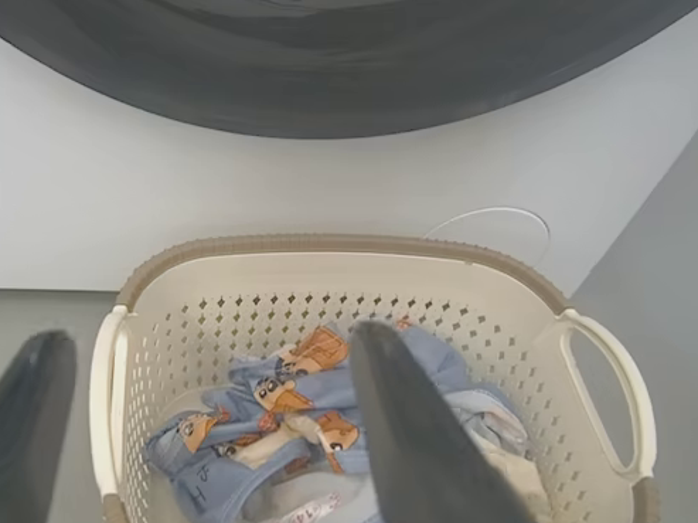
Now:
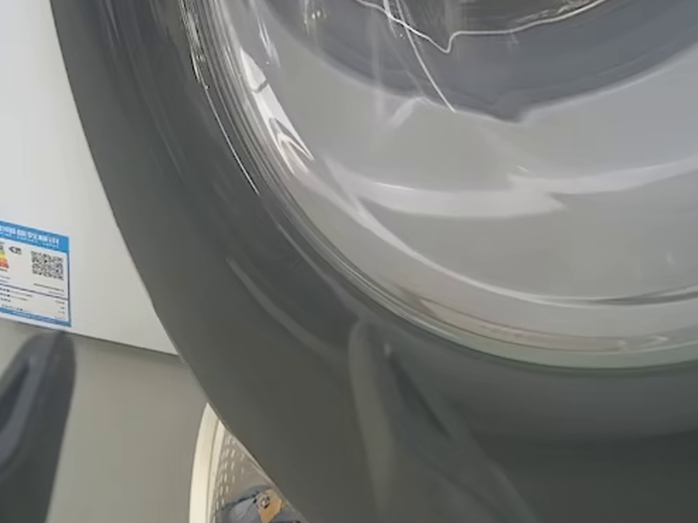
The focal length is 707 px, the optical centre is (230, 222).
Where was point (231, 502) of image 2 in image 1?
[155, 435]
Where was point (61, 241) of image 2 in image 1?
out of view
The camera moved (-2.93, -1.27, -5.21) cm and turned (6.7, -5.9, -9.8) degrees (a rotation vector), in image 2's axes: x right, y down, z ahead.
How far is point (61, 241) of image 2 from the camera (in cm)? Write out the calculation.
Same point in image 1: out of view, so can't triangulate
Depth ≈ 50.6 cm
